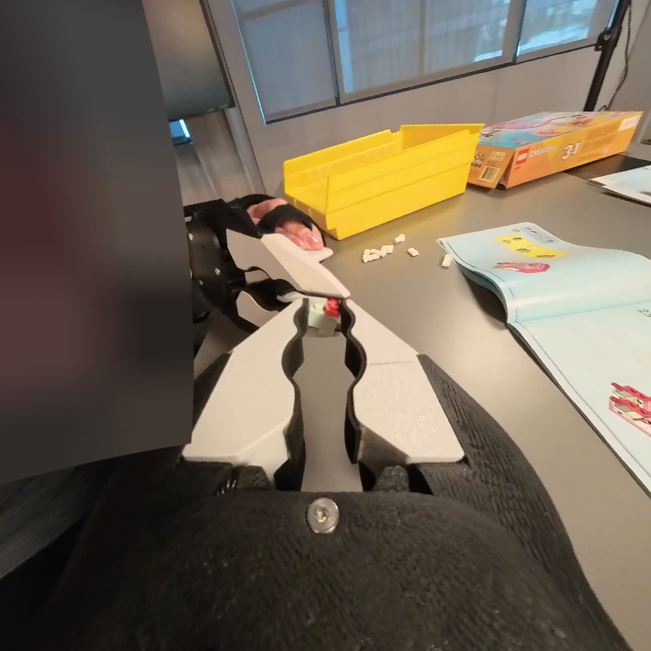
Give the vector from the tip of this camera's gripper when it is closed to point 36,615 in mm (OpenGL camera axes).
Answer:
(-231, -245, -65)

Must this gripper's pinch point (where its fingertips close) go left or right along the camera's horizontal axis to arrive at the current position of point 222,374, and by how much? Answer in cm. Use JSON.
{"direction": "left", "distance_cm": 3.3}

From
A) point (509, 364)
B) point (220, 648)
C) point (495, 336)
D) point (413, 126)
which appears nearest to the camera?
point (220, 648)

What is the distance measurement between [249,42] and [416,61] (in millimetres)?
1414

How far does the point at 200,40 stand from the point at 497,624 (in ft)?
5.916

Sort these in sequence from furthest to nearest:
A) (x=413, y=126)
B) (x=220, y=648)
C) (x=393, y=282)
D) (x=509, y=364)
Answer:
(x=413, y=126) > (x=393, y=282) > (x=509, y=364) > (x=220, y=648)

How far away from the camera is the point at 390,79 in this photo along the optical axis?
95.17 inches

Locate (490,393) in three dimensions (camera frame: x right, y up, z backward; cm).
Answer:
(12.1, -5.0, -20.0)

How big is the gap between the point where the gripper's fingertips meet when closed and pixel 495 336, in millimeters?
174

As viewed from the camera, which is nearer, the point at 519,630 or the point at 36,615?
the point at 519,630

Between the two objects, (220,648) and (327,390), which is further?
(327,390)

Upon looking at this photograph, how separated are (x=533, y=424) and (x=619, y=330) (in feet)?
0.393

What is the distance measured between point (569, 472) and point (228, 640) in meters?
0.197

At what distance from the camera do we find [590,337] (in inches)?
8.52

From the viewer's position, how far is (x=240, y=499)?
52 mm

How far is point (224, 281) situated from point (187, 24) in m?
1.629

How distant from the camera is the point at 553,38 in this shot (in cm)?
228.8

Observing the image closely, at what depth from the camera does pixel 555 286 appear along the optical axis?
0.241 m

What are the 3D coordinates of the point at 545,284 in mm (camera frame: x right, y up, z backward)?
(196, 37, -243)

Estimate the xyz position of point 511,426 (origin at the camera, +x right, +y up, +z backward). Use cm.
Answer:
(12.3, -6.7, -18.0)

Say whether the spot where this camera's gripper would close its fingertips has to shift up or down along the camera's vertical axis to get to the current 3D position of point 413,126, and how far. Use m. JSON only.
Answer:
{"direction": "up", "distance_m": 0.386}

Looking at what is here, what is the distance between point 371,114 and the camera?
2520 mm

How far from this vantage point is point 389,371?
0.088 m

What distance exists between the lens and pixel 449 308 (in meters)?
0.277

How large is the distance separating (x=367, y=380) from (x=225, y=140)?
9.913 feet

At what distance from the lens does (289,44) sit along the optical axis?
89.17 inches
